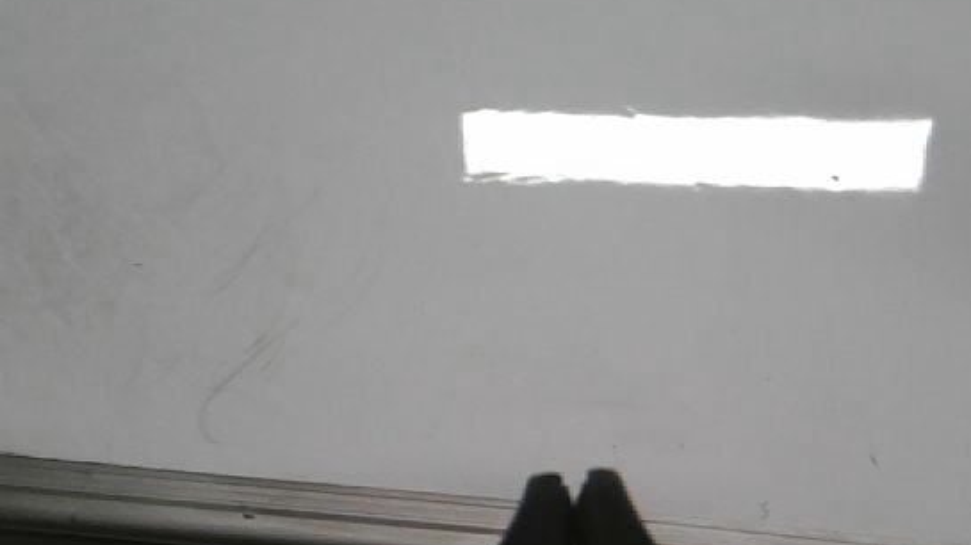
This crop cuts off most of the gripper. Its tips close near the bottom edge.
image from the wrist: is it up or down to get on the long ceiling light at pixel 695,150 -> Up
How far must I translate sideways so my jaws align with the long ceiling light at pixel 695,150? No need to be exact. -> Right 45 mm
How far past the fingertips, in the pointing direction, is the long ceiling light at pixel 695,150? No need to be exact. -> ~210 mm
